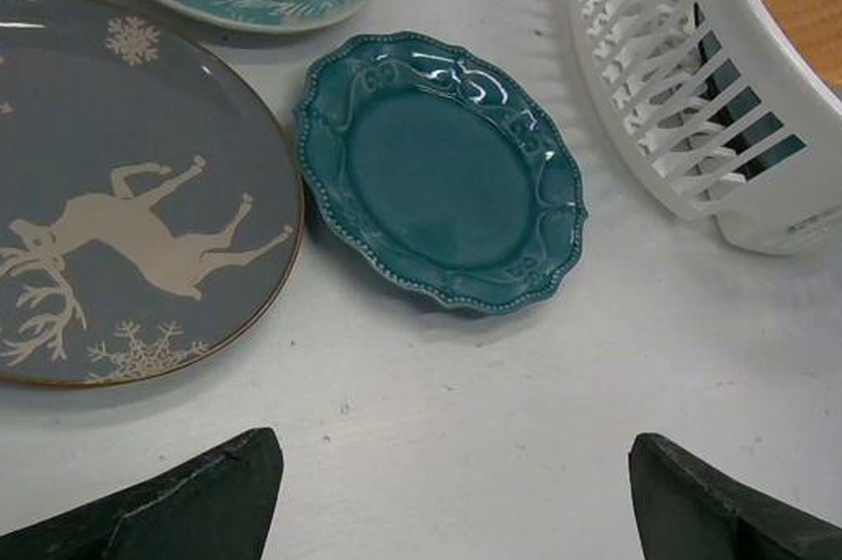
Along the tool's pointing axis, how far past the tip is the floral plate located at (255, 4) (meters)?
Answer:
0.338 m.
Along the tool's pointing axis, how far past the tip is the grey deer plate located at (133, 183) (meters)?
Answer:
0.199 m.
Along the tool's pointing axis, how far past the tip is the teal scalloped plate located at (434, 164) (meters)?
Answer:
0.295 m.
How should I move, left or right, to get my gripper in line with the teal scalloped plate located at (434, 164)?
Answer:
Left.
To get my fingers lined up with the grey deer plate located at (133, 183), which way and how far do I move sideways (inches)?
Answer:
6.7 in to the left.
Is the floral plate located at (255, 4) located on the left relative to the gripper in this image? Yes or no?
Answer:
Yes.
